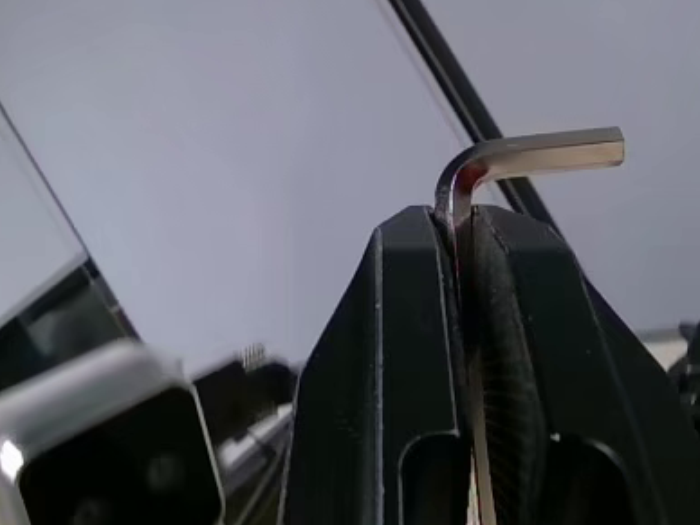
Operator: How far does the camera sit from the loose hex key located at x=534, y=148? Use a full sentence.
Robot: The loose hex key located at x=534, y=148 is at a depth of 4.0 in.
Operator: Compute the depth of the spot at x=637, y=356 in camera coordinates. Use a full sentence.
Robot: The distance between the camera and the spot at x=637, y=356 comes out to 2.6 in.
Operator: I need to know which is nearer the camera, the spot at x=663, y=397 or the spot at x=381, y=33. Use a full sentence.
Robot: In the depth comparison of the spot at x=663, y=397 and the spot at x=381, y=33, the closer one is the spot at x=663, y=397.
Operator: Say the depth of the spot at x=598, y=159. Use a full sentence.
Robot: Seen from the camera, the spot at x=598, y=159 lies at a depth of 4.2 in.
